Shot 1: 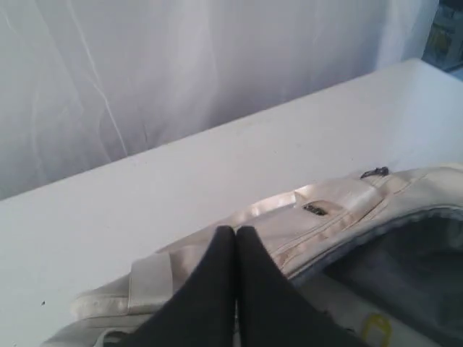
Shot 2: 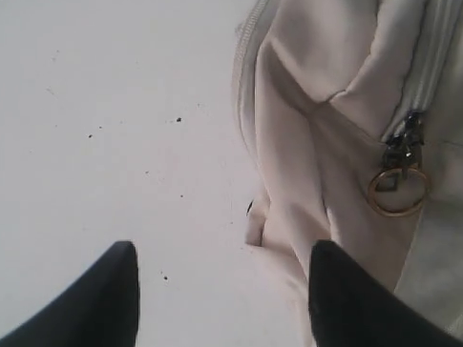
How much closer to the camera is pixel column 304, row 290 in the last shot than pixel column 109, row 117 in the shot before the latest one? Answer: 0.404 meters
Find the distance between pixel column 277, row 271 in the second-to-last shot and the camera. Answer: 0.087 meters
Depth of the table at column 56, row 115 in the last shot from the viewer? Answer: 0.436 meters
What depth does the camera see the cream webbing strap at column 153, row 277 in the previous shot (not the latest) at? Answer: 0.380 meters
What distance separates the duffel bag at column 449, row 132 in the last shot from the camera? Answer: 0.229 meters
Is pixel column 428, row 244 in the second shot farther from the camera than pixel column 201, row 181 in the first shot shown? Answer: No
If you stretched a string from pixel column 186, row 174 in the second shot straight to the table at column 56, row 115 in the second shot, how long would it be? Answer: 0.150 meters
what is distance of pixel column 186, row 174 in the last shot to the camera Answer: 0.382 meters
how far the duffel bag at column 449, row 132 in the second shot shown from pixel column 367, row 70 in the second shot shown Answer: 0.061 meters
